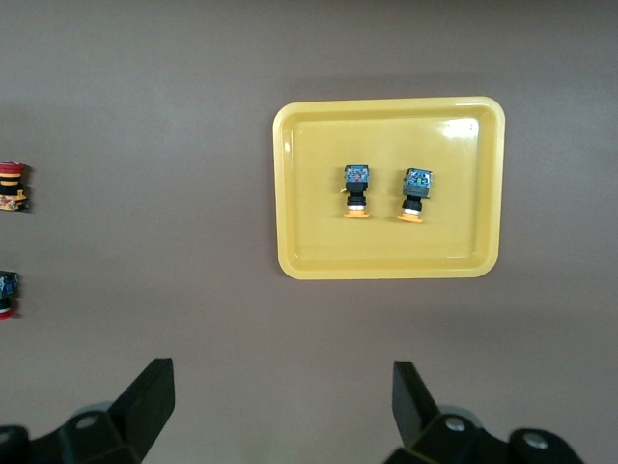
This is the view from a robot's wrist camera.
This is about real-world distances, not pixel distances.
The distance from the spot at (189, 203) to the spot at (155, 252) is 10 cm.
The spot at (568, 57) and the spot at (519, 273) sit about 32 cm from each other.
Of the spot at (117, 387) and the spot at (568, 57), the camera is farther from the spot at (117, 387).
Relative to the camera, the spot at (519, 273) sits at a depth of 58 cm.
Along the camera's viewing axis, the spot at (101, 407) is 66 cm out.
In this image, the depth of the spot at (155, 252) is roughly 61 cm.
